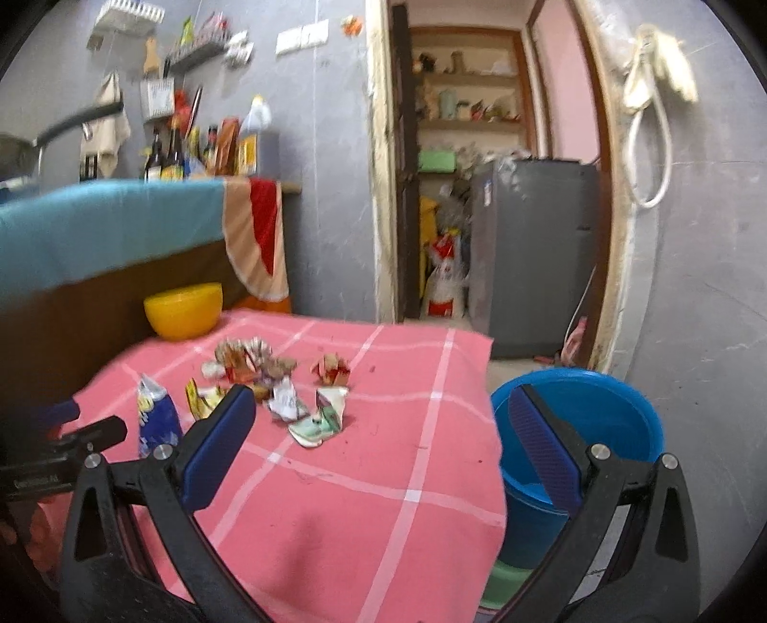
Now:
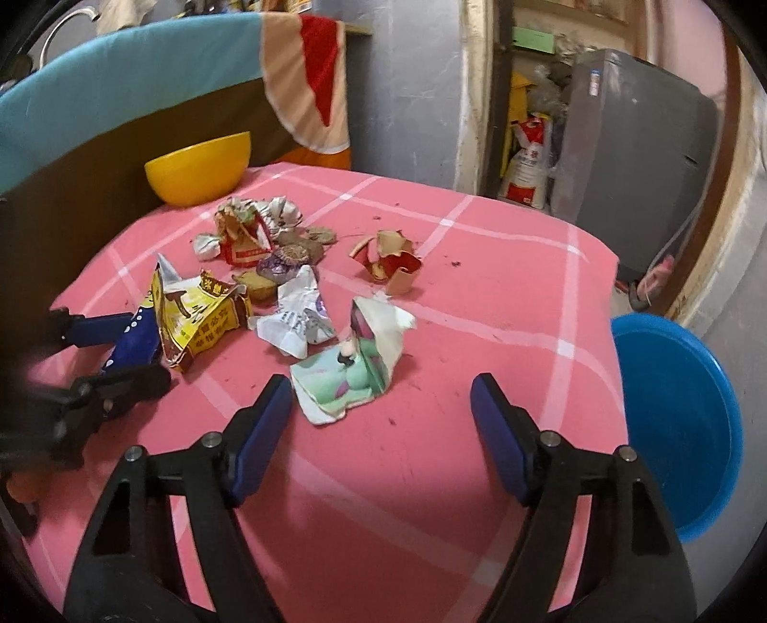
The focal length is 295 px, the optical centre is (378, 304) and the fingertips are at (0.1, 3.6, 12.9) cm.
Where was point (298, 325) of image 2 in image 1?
[291, 403]
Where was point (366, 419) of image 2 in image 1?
[333, 443]
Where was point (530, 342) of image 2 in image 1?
[415, 396]
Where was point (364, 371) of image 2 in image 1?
[327, 424]
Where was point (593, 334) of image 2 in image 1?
[458, 385]
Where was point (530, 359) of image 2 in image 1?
[415, 404]
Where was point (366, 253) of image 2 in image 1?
[317, 370]
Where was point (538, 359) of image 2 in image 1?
[420, 403]
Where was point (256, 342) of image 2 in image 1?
[265, 417]
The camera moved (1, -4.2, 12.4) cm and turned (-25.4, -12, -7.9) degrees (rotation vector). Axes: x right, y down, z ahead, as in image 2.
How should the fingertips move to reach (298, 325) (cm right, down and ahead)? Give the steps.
In image 1: (291, 403)
Lens distortion: too large to triangulate
Depth ≈ 12.2 cm
Right of the camera = (x − centre x) × depth ÷ focal length = (298 − 378) × 12.2 ÷ 295 = -3.3 cm
Down from the camera = (y − centre y) × depth ÷ focal length = (325 − 304) × 12.2 ÷ 295 = 0.9 cm
From the fingertips = (right, down, depth) − fingertips = (-3.3, 0.9, 12.2) − (0.1, 3.6, 12.9) = (-3.4, -2.7, -0.7) cm
Is that point where the fingertips would close? no
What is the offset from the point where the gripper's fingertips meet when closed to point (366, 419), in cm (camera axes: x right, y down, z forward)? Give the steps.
In image 1: (333, 443)
Lens distortion: too large to triangulate
Depth ≈ 11.2 cm
Right of the camera ≈ -0.5 cm
Down from the camera ≈ 4.6 cm
From the fingertips = (right, down, depth) − fingertips = (-0.5, 4.6, 11.2) − (0.1, 3.6, 12.9) = (-0.6, 1.0, -1.7) cm
Is that point where the fingertips would close? yes
